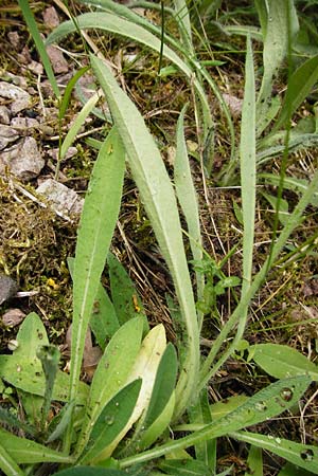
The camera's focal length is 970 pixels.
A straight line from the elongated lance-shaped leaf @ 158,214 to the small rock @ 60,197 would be 7.7 cm long.
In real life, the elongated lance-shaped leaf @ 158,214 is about 15.6 cm long.
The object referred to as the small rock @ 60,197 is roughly 2.4 cm long.
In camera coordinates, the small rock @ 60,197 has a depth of 48.9 cm.
